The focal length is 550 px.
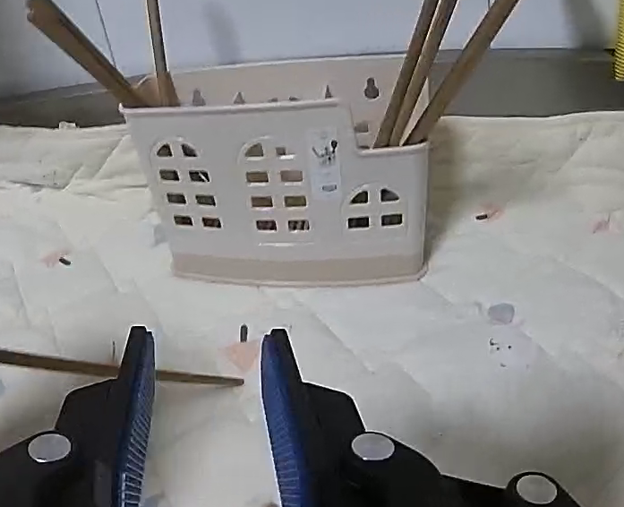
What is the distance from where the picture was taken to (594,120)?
1.367ft

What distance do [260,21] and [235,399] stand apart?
11.66 inches

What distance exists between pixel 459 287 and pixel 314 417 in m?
0.302

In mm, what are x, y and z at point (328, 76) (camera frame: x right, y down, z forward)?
(13, -118, 360)

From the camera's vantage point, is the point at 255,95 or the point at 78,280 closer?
the point at 255,95

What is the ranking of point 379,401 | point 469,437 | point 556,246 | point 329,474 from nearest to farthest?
point 329,474 → point 469,437 → point 379,401 → point 556,246

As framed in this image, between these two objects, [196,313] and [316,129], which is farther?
[196,313]

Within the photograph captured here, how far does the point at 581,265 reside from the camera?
1.241 ft

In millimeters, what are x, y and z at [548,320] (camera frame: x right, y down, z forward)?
(160, 46, 345)

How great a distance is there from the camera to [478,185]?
0.440 m

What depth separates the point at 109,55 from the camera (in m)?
0.451

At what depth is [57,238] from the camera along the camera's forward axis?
1.517 ft

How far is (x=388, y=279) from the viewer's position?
39.0 centimetres

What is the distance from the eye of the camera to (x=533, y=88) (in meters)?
0.415

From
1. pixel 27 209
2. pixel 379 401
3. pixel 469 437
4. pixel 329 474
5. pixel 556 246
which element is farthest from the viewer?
pixel 27 209

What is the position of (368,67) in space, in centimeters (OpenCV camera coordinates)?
(4.1, -12.2, 35.3)

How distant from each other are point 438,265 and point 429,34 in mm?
187

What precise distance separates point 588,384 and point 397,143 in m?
0.189

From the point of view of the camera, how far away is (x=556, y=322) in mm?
343

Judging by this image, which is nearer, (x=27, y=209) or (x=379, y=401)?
(x=379, y=401)

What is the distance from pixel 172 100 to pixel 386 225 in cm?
17.4

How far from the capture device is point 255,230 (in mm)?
373

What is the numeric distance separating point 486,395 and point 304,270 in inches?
6.07
